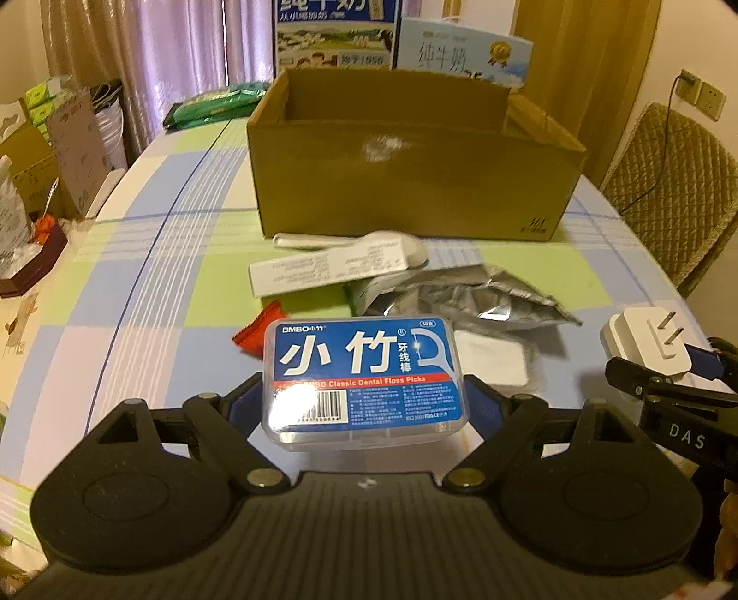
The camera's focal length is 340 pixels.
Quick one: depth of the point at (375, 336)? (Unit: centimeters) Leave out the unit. 14.1
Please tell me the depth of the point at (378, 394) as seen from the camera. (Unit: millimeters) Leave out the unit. 128
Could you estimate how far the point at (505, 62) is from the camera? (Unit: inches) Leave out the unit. 20.6
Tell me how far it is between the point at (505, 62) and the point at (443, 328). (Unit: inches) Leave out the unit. 25.7
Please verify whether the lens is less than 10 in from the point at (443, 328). yep
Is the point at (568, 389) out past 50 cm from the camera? nope
